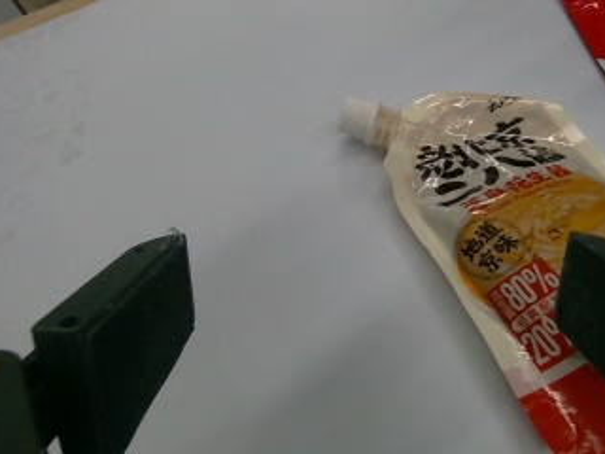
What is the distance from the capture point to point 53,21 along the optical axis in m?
0.344

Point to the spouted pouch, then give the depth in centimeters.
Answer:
(503,235), 14.2 centimeters

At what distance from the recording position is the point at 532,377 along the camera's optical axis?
0.120m

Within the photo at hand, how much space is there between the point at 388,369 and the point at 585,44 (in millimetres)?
211

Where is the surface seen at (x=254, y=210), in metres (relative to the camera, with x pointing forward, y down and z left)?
(0.193, -0.007, 0.022)

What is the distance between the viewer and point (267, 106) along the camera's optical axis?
234mm

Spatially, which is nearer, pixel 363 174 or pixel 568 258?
pixel 568 258

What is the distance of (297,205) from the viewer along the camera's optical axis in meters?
0.190

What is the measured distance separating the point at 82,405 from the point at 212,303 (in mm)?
106

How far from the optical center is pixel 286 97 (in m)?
0.236

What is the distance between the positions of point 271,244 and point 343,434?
0.081 m

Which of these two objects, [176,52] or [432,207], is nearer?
[432,207]

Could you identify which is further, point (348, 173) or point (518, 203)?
point (348, 173)

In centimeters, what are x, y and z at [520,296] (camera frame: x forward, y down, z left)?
(12.9, 2.3, -7.1)

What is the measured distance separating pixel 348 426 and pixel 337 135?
0.448 ft

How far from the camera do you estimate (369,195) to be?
185 mm

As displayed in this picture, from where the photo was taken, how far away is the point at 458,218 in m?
0.156

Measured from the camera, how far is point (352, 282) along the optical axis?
0.531 feet
